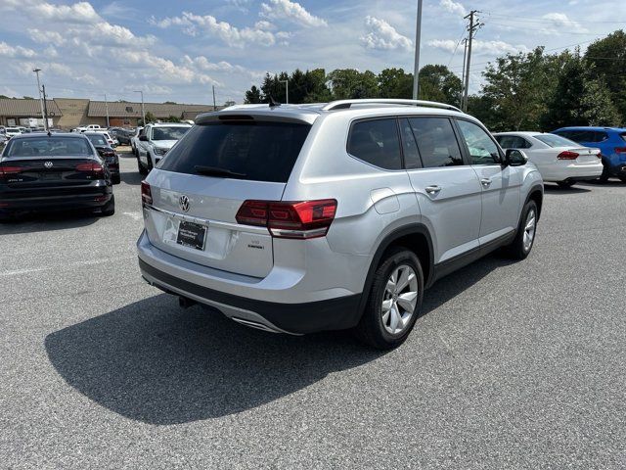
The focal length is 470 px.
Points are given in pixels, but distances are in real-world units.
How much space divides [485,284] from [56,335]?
4195mm

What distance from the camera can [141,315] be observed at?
13.8ft

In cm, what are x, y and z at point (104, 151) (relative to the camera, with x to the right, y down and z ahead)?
(-622, -249, 1398)

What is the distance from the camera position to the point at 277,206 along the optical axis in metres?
2.77

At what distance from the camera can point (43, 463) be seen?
2.37 metres

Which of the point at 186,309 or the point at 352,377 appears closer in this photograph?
the point at 352,377

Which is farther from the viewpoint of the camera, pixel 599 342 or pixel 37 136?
pixel 37 136

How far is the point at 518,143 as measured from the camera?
516 inches

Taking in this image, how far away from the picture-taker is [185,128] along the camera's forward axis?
16.2 meters

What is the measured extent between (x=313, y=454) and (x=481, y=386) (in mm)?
1297

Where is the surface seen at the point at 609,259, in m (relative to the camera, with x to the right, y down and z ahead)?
(3.86, 0.32, 6.10)

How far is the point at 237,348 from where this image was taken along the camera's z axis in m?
3.63

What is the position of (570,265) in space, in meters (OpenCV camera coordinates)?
(3.20, 0.38, 5.82)

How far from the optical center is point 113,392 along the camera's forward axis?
9.87 ft

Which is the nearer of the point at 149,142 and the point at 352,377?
the point at 352,377

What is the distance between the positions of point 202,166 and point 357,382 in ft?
5.96

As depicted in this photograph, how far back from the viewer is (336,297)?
2.99 meters

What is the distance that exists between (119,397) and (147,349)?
0.66 meters

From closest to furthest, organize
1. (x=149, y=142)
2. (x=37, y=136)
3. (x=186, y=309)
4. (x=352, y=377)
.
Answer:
1. (x=352, y=377)
2. (x=186, y=309)
3. (x=37, y=136)
4. (x=149, y=142)

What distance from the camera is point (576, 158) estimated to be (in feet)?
40.7

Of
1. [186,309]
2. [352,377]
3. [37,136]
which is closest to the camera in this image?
[352,377]

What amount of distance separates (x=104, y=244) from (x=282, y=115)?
4.62 meters

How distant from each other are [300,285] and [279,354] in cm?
95
